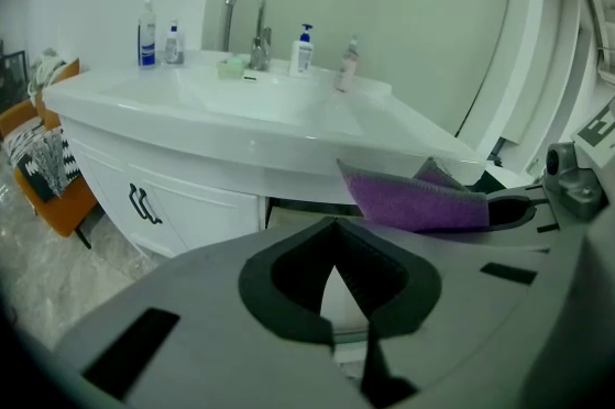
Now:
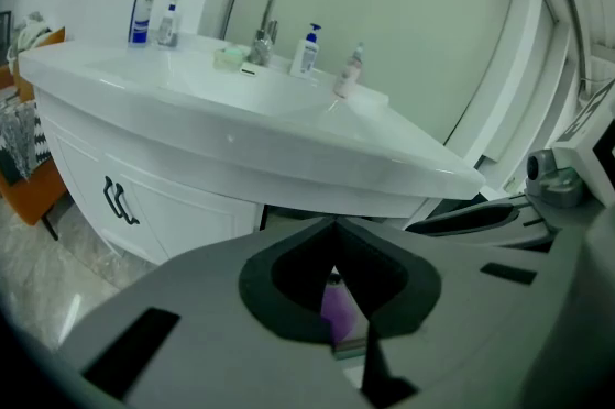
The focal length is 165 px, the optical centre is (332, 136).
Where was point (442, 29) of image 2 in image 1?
[442, 10]
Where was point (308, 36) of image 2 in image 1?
[301, 37]
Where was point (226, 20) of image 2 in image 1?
[226, 31]
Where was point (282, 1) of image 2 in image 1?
[273, 7]
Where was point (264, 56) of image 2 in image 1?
[263, 61]
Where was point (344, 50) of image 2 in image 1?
[341, 43]
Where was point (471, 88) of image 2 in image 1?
[481, 68]
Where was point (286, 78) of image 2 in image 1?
[286, 80]
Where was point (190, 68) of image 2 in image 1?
[198, 81]
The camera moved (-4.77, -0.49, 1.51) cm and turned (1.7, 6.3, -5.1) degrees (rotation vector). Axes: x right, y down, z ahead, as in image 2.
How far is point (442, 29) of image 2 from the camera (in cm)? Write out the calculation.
Same point in image 1: (442, 10)
Lens distortion: too large to triangulate
Depth ~ 73.5 cm
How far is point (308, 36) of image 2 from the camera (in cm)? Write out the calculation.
Same point in image 1: (301, 37)
Lens distortion: too large to triangulate
Depth ~ 45.2 cm
